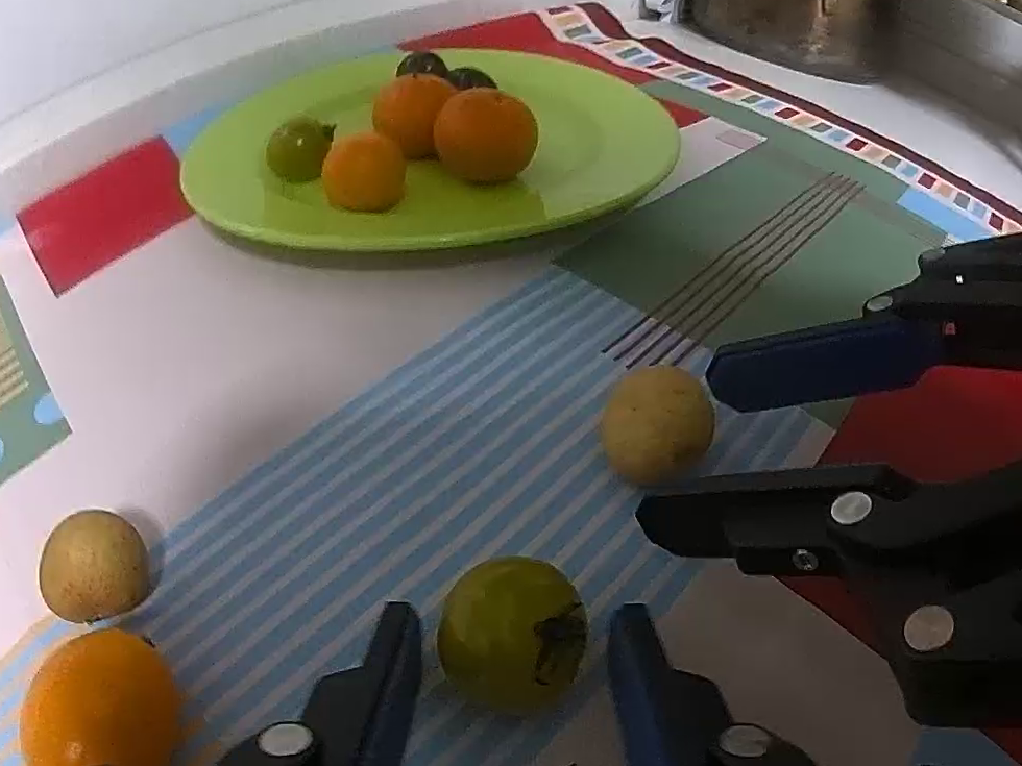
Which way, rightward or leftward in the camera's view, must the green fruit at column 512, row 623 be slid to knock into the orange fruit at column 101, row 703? Leftward.
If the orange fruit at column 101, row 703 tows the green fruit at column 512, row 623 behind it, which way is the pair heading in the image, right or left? Left.
